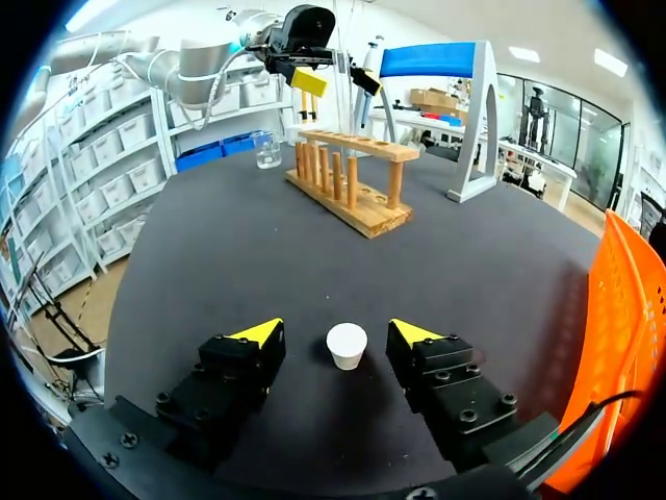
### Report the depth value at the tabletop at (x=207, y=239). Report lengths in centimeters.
Depth: 24.0 cm.

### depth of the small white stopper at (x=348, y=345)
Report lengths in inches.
Around 4.1 in.

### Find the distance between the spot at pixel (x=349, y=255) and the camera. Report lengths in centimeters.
Close to 20.6 cm.

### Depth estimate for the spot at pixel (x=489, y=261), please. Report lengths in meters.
The camera is 0.183 m from the spot at pixel (x=489, y=261).

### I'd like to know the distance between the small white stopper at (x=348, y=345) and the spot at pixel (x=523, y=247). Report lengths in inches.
Estimated: 9.5 in.

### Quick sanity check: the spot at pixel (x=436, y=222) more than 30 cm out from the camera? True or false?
false

